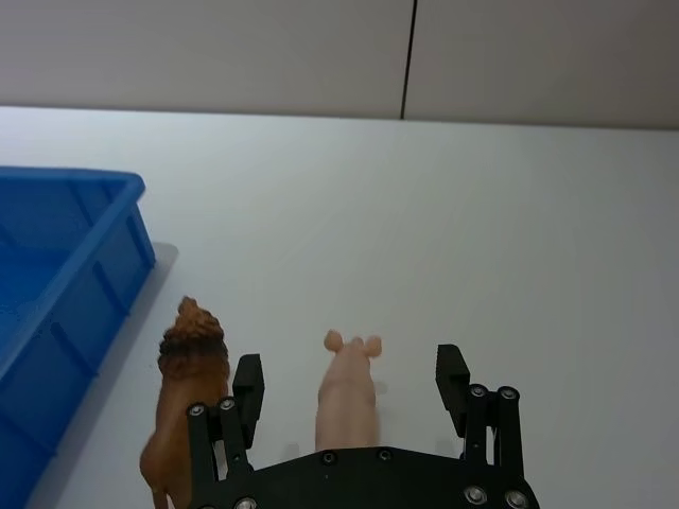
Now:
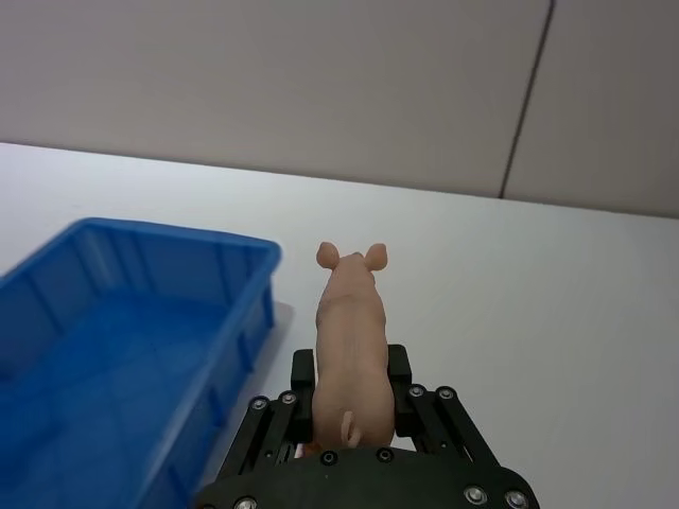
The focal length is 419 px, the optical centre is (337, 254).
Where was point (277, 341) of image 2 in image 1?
[159, 283]
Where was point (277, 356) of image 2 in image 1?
[158, 297]
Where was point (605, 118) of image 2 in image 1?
[491, 25]
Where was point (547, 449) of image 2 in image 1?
[435, 349]
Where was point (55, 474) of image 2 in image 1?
out of view
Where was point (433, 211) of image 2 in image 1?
[330, 138]
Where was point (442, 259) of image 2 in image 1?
[338, 183]
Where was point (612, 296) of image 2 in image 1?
[503, 203]
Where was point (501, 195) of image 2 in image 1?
[400, 117]
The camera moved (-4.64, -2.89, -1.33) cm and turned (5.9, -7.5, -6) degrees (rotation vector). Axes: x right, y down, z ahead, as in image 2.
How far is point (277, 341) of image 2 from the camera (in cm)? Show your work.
Same point in image 1: (159, 283)
Lens distortion: small
With the camera's turn undone = (159, 283) rotated by (-5.9, 7.5, 6) degrees = (215, 309)
Shift in x = 215 - 277 = -62 px
Pixels from centre = 215 - 337 = -122 px
Depth = (focal length × move right - pixels from centre × move ahead) / shift = (419 × (-4.64) - (-122) × (-1.33)) / (-62) = (-1944.16 - 162.26) / (-62) = -2106.42 / (-62) = 34.0 cm
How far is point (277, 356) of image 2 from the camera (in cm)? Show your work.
Same point in image 1: (158, 297)
Lens distortion: small
With the camera's turn undone = (158, 297) rotated by (-5.9, 7.5, 6) degrees = (212, 323)
Shift in x = 212 - 277 = -65 px
Pixels from centre = 212 - 337 = -125 px
Depth = (focal length × move right - pixels from centre × move ahead) / shift = (419 × (-4.64) - (-125) × (-1.33)) / (-65) = (-1944.16 - 166.25) / (-65) = -2110.41 / (-65) = 32.5 cm
